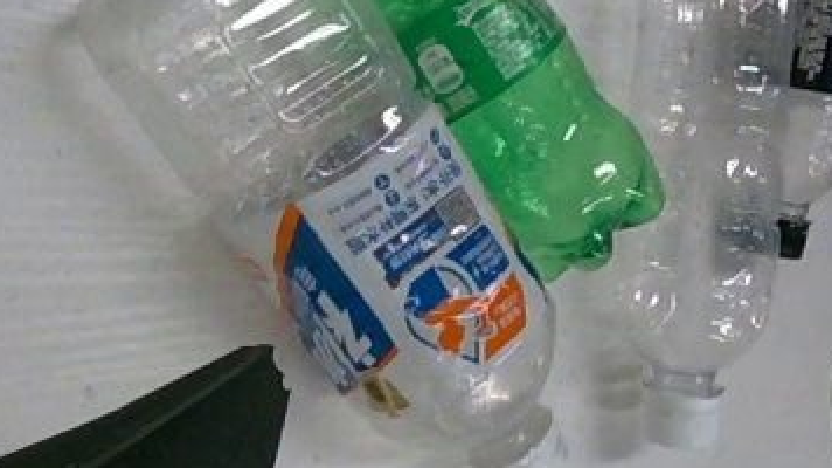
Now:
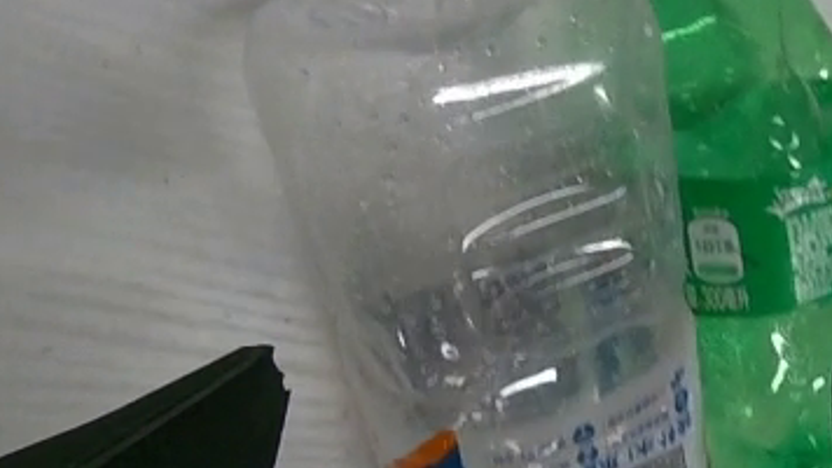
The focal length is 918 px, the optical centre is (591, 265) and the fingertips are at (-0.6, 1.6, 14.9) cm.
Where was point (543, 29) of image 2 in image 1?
out of view
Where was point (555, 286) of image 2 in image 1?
[321, 86]
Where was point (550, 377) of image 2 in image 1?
[343, 146]
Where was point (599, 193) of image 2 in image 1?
[325, 20]
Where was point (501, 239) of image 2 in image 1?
[272, 61]
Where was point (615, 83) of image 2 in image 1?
out of view
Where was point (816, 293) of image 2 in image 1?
[515, 70]
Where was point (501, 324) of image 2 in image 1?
[295, 117]
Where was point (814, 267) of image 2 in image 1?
[506, 53]
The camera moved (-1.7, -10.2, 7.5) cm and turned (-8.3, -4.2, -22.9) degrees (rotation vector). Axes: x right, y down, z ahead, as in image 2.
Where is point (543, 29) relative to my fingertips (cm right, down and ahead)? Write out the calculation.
Same point in image 1: out of view, so can't triangulate
Estimated depth: about 13.5 cm
Right of the camera = (x - centre x) * depth / focal length = (543 - 591) * 13.5 / 918 = -0.7 cm
Down from the camera = (y - centre y) * depth / focal length = (29 - 265) * 13.5 / 918 = -3.5 cm
From the fingertips = (right, down, depth) - fingertips = (-0.7, -3.5, 13.5) - (-0.6, 1.6, 14.9) = (-0.1, -5.1, -1.4) cm
Between the fingers? no
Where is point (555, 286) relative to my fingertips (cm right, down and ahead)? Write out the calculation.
Same point in image 1: (321, 86)
Lens distortion: small
With the camera's turn undone = (321, 86) rotated by (8.3, 4.2, 22.9) degrees = (500, -132)
Disparity in y = -132 - 286 = -418 px
Pixels from centre = -132 - 265 = -397 px
Depth = (focal length * move down - pixels from centre * move ahead) / disparity = (918 * (-10.2) - (-397) * 7.5) / (-418) = (-9363.6 - (-2977.5)) / (-418) = -6386.1 / (-418) = 15.3 cm
Right of the camera = (x - centre x) * depth / focal length = (555 - 591) * 15.3 / 918 = -0.6 cm
Down from the camera = (y - centre y) * depth / focal length = (286 - 265) * 15.3 / 918 = 0.4 cm
From the fingertips = (right, down, depth) - fingertips = (-0.6, 0.4, 15.3) - (-0.6, 1.6, 14.9) = (0.0, -1.2, 0.4) cm
Between the fingers? maybe
